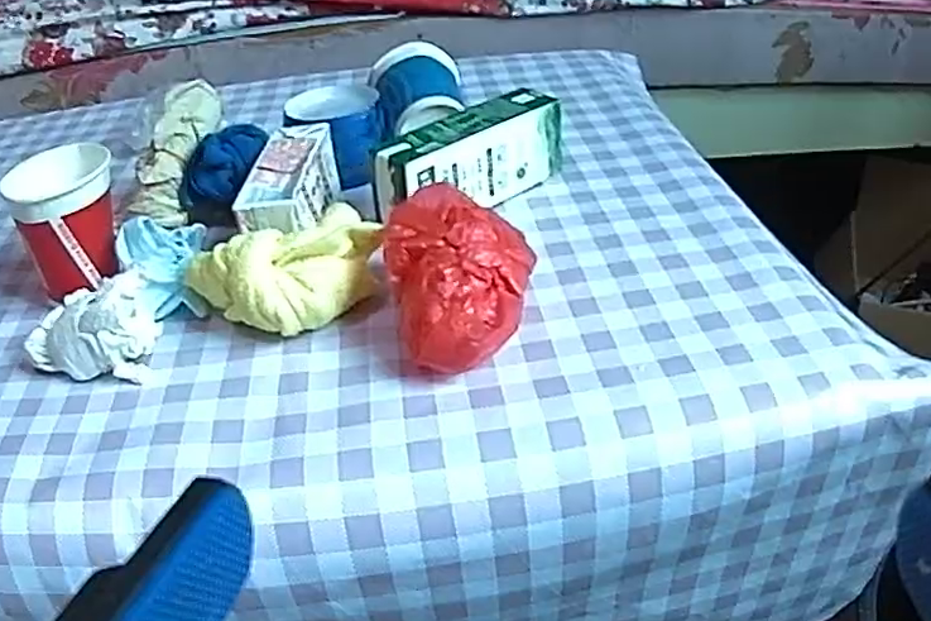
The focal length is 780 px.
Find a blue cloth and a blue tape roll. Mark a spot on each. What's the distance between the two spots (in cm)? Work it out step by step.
Blue cloth: at (150, 249), depth ≈ 37.4 cm
Blue tape roll: at (417, 77), depth ≈ 52.2 cm
Offset across the image ≈ 17.1 cm
Depth offset = 52.2 − 37.4 = 14.8 cm
Total distance = √(offset across the image² + depth offset²) = √(17.1² + 14.8²) = 22.6 cm
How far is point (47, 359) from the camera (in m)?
0.329
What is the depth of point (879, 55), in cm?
93.4
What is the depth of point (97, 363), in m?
0.325
